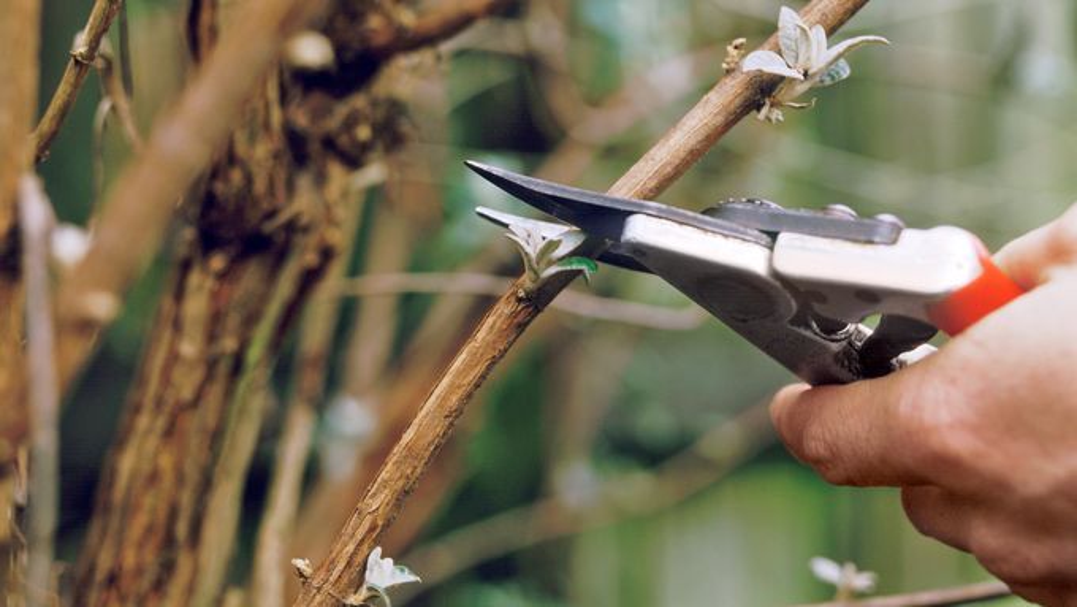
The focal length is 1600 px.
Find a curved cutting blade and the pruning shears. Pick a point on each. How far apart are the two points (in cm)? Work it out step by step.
Curved cutting blade: pixel (602, 208), depth ≈ 32.2 cm
Pruning shears: pixel (791, 271), depth ≈ 32.0 cm
Offset across the image ≈ 4.0 cm
Depth offset = 32.2 − 32.0 = 0.2 cm
Straight-line distance = √(offset across the image² + depth offset²) = √(4.0² + 0.2²) = 4.0 cm
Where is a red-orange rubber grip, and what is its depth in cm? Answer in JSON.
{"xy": [974, 298], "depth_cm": 32.4}
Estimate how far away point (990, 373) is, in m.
0.317
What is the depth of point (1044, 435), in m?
0.314
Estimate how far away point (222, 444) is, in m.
0.435
